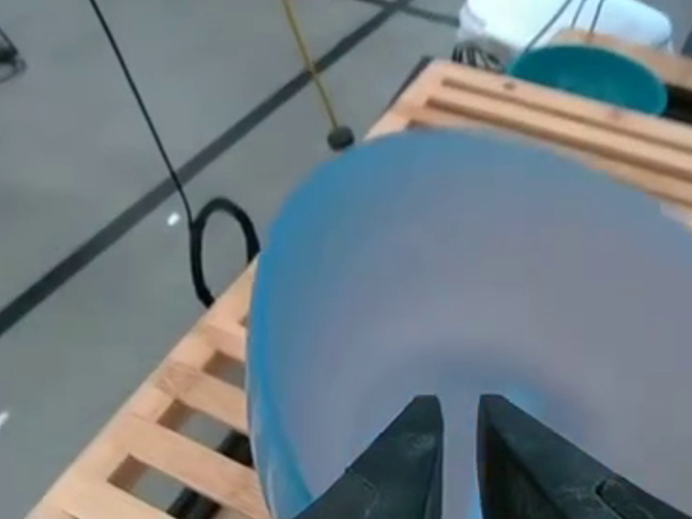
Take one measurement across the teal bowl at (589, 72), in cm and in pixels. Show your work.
Real size: about 14.4 cm
Edge pixels: (525, 53), (666, 93)
Apparent size = sqrt((666 - 525)^2 + (93 - 53)^2) = 147 px
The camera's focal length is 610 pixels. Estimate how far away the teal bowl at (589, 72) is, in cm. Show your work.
Distance from the camera = focal length * real size / apparent size = 610 * 14.4 / 147 = 59.8 cm
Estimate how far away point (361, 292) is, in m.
0.18
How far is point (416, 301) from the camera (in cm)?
19.2
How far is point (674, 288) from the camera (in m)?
0.20
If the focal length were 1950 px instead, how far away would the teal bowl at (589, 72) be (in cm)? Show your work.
Distance from the camera = focal length * real size / apparent size = 1950 * 14.4 / 147 = 191.0 cm
